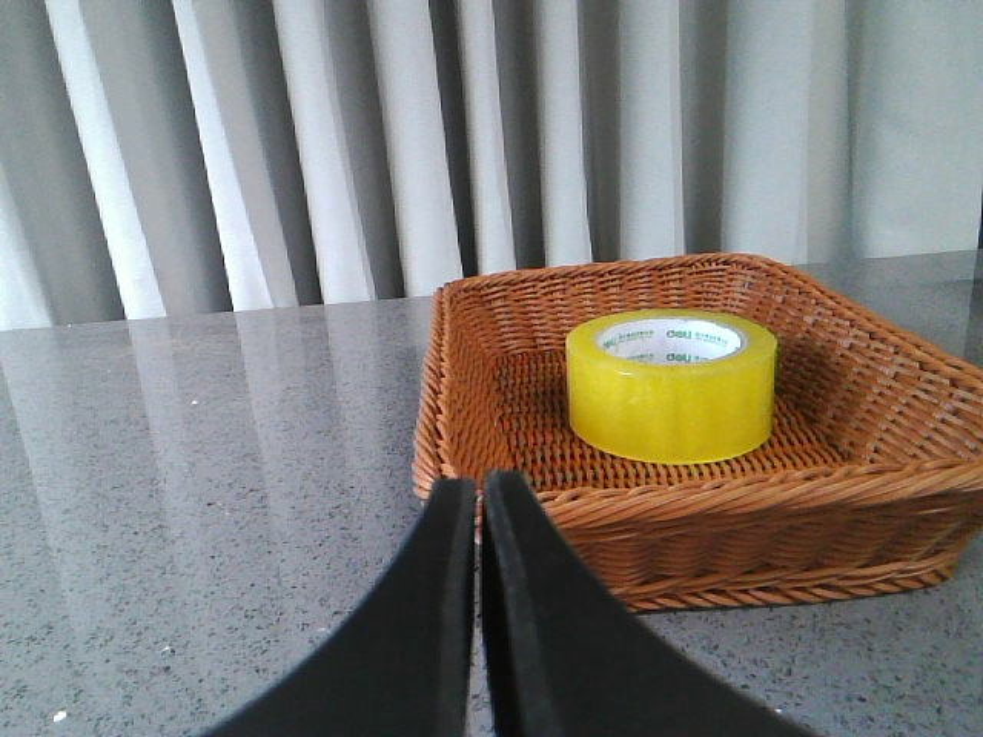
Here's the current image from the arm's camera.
Operator: Cutting the print down the middle and keeping only the left piece, would you still have most of the tape?
Robot: no
Operator: If the camera pans right, will the tape drift toward the middle of the frame?
Robot: yes
Operator: Does the brown wicker basket at [857, 502] come after or before the image centre in a right-to-left scan?
Robot: before
